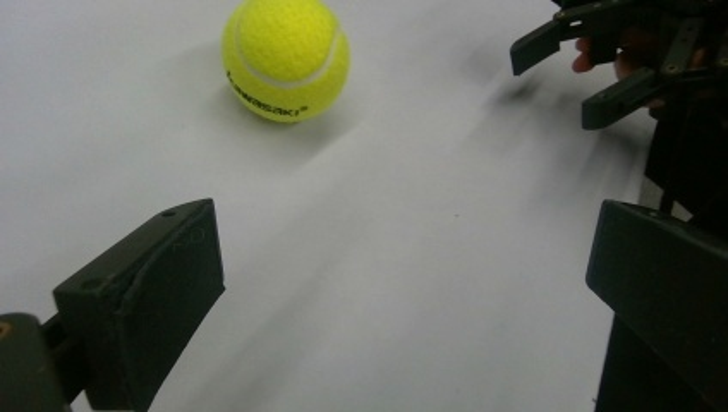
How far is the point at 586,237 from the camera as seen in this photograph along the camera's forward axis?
0.26 metres

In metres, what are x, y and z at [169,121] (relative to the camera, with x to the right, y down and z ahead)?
(-0.104, -0.046, 0.198)

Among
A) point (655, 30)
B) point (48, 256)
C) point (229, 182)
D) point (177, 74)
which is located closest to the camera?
point (48, 256)

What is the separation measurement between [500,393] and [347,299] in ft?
0.29

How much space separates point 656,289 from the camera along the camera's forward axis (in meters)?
0.07

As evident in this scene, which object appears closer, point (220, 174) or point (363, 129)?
point (220, 174)

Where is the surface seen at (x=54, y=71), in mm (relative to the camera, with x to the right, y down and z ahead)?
(-160, -70, 191)

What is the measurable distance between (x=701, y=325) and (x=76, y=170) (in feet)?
0.73

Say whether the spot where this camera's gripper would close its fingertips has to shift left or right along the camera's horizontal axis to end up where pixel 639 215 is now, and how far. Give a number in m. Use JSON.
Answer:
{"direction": "right", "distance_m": 0.049}

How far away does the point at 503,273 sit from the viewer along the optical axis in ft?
0.72

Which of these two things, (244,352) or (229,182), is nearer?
(244,352)

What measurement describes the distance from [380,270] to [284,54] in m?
0.12

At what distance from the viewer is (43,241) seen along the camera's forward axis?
0.15 meters

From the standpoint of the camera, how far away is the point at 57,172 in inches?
6.59

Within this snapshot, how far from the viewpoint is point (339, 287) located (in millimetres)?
182

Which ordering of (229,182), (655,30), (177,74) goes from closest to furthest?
(229,182) → (177,74) → (655,30)

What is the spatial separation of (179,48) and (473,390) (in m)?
0.25

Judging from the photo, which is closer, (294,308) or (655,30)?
(294,308)

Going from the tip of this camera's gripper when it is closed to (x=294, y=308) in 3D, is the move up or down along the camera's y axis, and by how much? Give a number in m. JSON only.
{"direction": "down", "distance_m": 0.045}

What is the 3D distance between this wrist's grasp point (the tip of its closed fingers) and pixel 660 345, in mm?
67

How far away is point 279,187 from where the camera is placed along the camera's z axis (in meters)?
0.20

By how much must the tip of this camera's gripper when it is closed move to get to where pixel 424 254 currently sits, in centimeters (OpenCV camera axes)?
(2.4, 2.5, 9.7)

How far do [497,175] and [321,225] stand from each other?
13.6 centimetres

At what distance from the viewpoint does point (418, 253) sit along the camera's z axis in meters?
0.21

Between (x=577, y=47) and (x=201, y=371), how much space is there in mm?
330

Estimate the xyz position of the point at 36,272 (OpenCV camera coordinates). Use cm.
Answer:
(-13.0, 2.6, 14.6)

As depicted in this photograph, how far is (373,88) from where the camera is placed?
264mm
